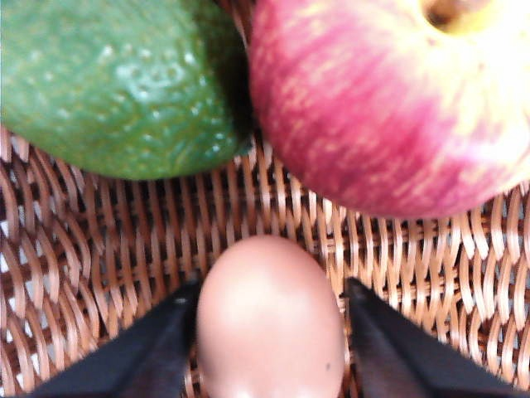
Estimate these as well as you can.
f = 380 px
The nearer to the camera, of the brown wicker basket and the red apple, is the red apple.
